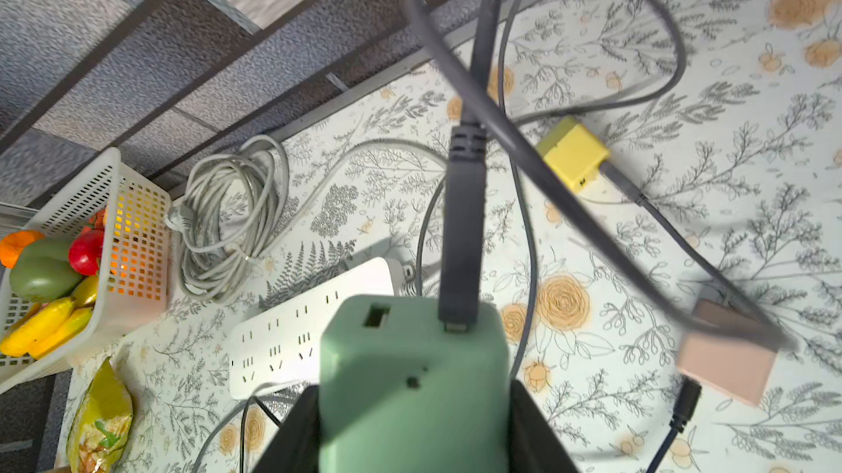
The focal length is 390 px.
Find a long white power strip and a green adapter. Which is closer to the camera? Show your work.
Long white power strip: at (275, 341), depth ≈ 41.1 cm
Green adapter: at (415, 384), depth ≈ 8.0 cm
Compare the depths: 8.0 < 41.1
Closer to the camera: green adapter
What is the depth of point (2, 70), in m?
0.451
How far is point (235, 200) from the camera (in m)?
0.567
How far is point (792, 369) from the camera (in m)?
0.230
